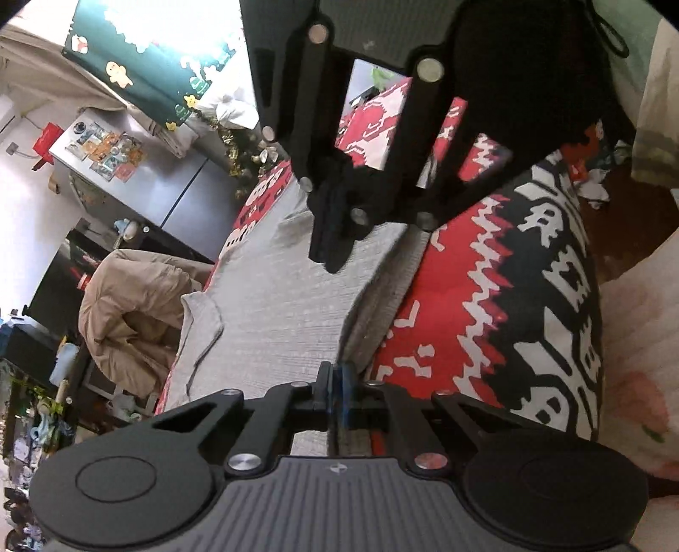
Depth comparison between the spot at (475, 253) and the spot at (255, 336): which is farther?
The spot at (255, 336)

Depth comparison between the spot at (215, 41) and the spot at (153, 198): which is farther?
The spot at (153, 198)

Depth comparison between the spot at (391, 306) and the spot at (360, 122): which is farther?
The spot at (360, 122)

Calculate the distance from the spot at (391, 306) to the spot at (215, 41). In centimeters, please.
119.9 centimeters

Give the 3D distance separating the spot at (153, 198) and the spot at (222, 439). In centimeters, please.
160.6 centimeters

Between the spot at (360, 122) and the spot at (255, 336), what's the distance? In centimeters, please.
30.6 centimeters

